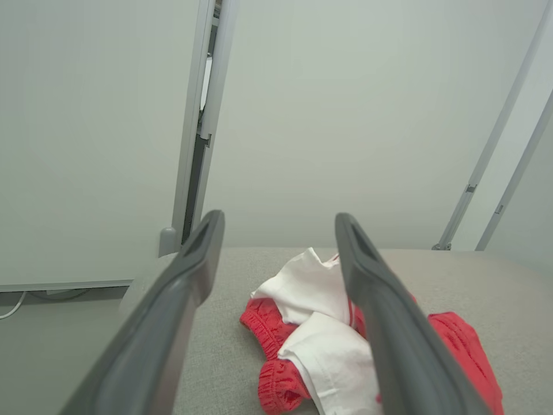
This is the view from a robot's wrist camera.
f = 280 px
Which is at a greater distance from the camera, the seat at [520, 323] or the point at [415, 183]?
the point at [415, 183]
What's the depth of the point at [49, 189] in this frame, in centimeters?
60.6 cm
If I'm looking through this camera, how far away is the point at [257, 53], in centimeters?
64.9 cm
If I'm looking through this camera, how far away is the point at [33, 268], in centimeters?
65.9 cm
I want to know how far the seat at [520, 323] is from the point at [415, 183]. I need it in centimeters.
65.3 cm
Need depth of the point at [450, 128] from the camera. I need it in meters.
0.981 m
